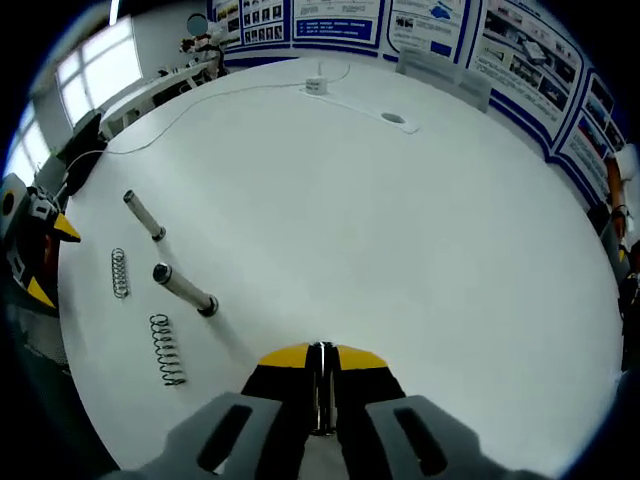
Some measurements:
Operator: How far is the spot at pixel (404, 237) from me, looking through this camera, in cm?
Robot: about 17.0 centimeters
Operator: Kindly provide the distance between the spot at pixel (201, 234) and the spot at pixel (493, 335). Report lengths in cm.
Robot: about 26.6 centimeters
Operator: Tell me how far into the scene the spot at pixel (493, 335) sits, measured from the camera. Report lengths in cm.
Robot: about 12.4 centimeters
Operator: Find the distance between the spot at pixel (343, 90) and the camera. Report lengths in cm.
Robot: about 37.3 centimeters
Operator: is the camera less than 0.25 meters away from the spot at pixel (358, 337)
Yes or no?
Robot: yes
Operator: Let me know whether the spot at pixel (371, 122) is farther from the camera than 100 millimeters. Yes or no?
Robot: yes
